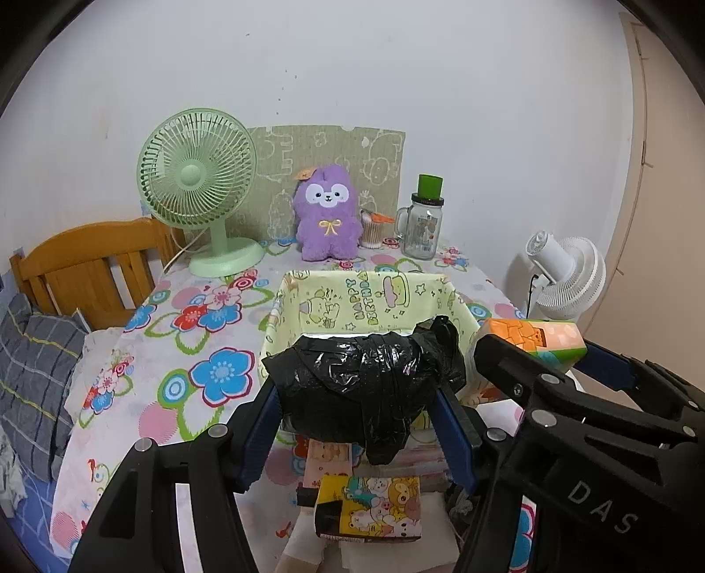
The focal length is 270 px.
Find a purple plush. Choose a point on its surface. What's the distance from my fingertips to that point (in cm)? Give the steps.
Where the fingertips would meet: pixel (354, 378), depth ≈ 13.1 cm
Purple plush: pixel (326, 207), depth ≈ 52.0 cm
Ahead = object depth − fingertip depth = 52.0 − 13.1 = 38.9 cm
Right of the fingertips ≈ -5.7 cm
Down from the fingertips ≈ -23.7 cm
Distance = √(ahead² + right² + down²) = √(38.9² + (-5.7)² + (-23.7)²) = 45.9 cm
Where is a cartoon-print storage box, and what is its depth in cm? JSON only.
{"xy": [334, 303], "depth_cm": 32.1}
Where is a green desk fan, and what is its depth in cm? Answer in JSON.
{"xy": [197, 164], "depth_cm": 32.1}
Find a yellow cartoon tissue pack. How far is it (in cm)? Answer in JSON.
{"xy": [356, 508], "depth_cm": 14.8}
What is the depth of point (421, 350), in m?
0.10
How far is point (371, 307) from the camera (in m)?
0.33
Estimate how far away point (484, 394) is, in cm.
12.8
